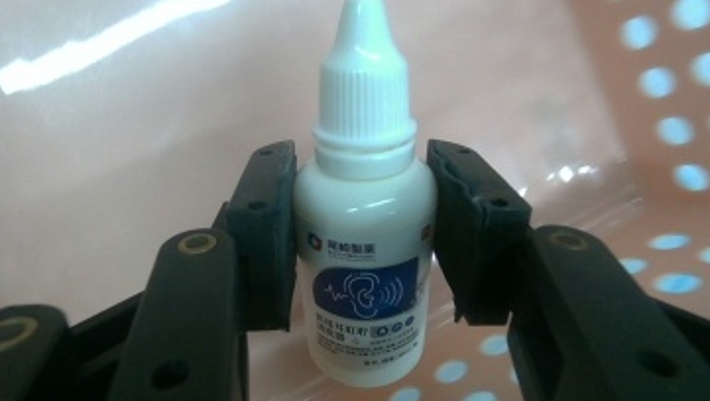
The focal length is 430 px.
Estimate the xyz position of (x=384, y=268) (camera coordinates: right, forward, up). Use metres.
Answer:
(0.006, 0.095, -0.015)

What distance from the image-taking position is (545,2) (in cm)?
13.7

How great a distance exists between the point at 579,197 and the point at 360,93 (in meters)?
0.097

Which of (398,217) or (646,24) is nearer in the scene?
(398,217)

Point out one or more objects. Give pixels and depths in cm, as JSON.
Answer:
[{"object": "small white dropper bottle", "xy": [364, 225], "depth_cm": 9.1}]

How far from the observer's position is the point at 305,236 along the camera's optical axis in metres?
0.098

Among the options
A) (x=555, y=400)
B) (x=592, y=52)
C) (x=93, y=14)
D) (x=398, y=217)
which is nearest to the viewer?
(x=555, y=400)

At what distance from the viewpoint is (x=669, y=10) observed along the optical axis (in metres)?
0.111

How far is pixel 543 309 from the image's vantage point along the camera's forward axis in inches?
2.73

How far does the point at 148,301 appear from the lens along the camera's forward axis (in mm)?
63

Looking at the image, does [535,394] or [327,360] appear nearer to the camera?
[535,394]

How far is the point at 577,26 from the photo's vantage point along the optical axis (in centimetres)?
13.7

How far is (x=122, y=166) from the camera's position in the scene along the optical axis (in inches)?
4.75

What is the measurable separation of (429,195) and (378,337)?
36 millimetres

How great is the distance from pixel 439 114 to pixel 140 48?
0.296 feet

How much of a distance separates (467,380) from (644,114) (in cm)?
9.5

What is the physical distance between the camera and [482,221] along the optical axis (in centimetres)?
8.1

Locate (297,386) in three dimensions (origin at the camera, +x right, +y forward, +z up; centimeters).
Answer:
(-1.8, 13.4, -5.9)
